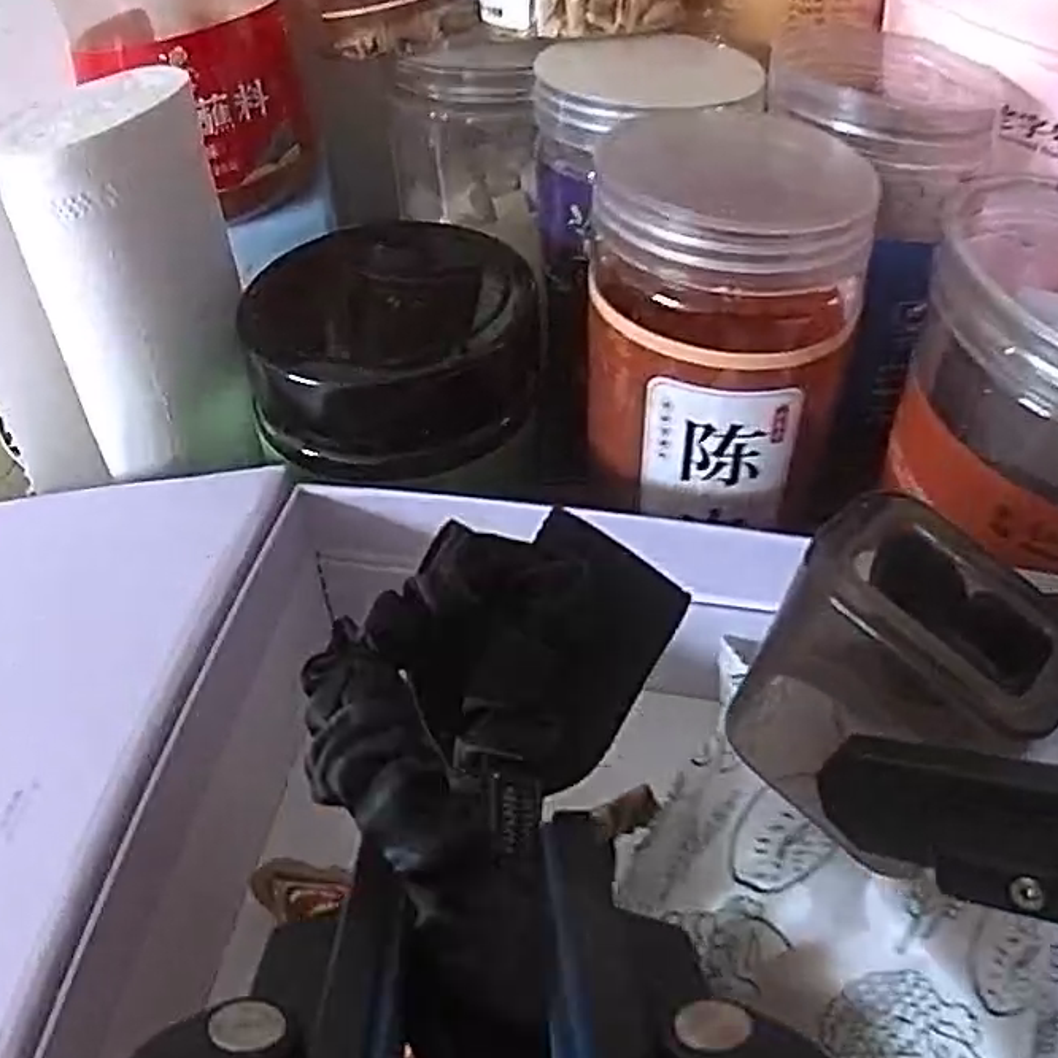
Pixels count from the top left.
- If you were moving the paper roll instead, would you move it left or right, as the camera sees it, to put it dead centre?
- Right
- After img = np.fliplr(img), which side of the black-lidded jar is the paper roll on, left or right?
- Right
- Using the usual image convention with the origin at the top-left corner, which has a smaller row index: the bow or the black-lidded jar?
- The black-lidded jar
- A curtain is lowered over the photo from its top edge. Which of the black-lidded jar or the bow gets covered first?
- The black-lidded jar
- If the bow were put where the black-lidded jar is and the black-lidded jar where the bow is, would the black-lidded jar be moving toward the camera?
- Yes
